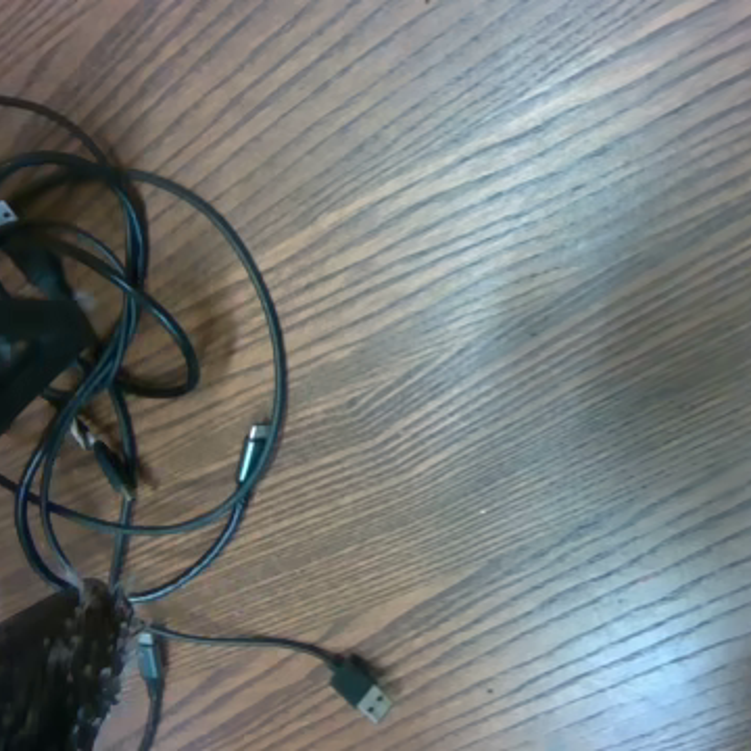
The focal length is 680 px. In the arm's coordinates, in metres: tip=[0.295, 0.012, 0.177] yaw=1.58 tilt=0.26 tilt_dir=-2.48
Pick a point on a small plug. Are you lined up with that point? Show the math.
Small plug: at (355, 685)
Going straight down, the gripper lands at: (549, 359)
Gap right in the picture ≈ -0.084 m
Gap up in the picture ≈ -0.156 m
Picture right, in the arm's axes = (cos(yaw), sin(yaw)) = (cos(1.58), sin(1.58)) = (-0.009, 1.000)
Picture up, in the arm's axes = (-sin(yaw), cos(yaw)) = (-1.000, -0.009)
Move = gap right · picture right + gap up · picture up = -0.084 · (-0.009, 1.000) + (-0.156) · (-1.000, -0.009) = (0.157, -0.083) m
New position = tip + move = (0.295, 0.012) + (0.157, -0.083) = (0.452, -0.071) m
Length of the move = √(0.157² + (-0.083)²) = 0.178 m
Lined up (within 0.02 m)? 0.178 ≥ 0.02, so no
